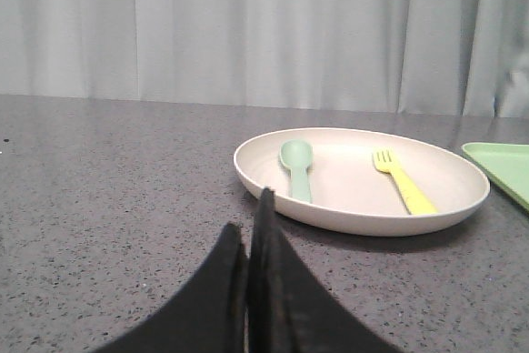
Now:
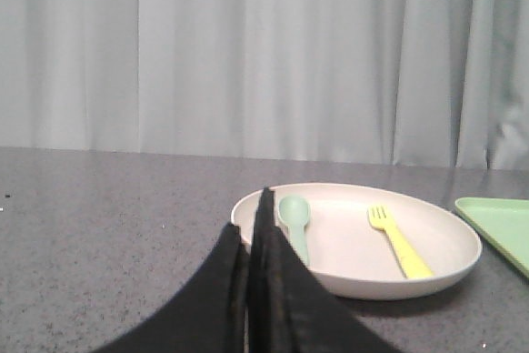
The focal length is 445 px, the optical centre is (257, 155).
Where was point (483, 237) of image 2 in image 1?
[490, 180]
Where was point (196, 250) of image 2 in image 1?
[199, 191]
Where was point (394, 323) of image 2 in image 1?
[399, 258]
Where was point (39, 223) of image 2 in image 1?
[39, 165]
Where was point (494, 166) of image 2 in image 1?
[502, 114]
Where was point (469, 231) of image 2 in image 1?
[478, 173]
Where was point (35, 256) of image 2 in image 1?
[36, 195]
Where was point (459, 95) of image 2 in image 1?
[469, 40]
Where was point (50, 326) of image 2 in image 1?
[52, 259]
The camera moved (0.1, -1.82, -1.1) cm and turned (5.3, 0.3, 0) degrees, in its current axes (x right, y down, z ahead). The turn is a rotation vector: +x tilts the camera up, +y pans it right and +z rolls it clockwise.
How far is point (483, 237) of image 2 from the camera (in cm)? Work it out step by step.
Same point in image 1: (490, 180)
Lens distortion: small
With the camera's turn undone = (490, 180) rotated by (-5.3, -0.3, 0) degrees = (489, 222)
Disparity in y = 222 - 237 = -15 px
Pixels from centre = 222 - 155 = 67 px
Depth = (focal length * move down - pixels from centre * move ahead) / disparity = (445 * (-1.82) - 67 * (-1.1)) / (-15) = (-809.9 - (-73.7)) / (-15) = -736.2 / (-15) = 49.1 cm
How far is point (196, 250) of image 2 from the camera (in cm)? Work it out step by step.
Same point in image 1: (199, 191)
Lens distortion: small
With the camera's turn undone = (199, 191) rotated by (-5.3, -0.3, 0) degrees = (196, 233)
Disparity in y = 233 - 250 = -17 px
Pixels from centre = 233 - 155 = 78 px
Depth = (focal length * move down - pixels from centre * move ahead) / disparity = (445 * (-1.82) - 78 * (-1.1)) / (-17) = (-809.9 - (-85.8)) / (-17) = -724.1 / (-17) = 42.6 cm
